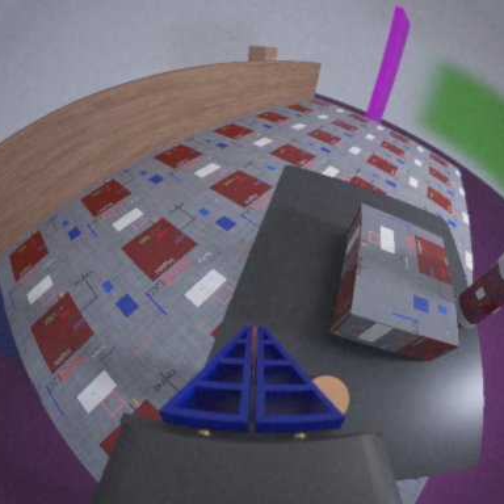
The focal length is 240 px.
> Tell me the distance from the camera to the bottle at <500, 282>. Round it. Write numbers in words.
eight inches
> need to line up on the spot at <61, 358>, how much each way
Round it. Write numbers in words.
left: nine inches, down: three inches
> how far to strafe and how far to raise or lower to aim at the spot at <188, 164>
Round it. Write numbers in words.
left: six inches, up: four inches
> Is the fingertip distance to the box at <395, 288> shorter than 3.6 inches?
no
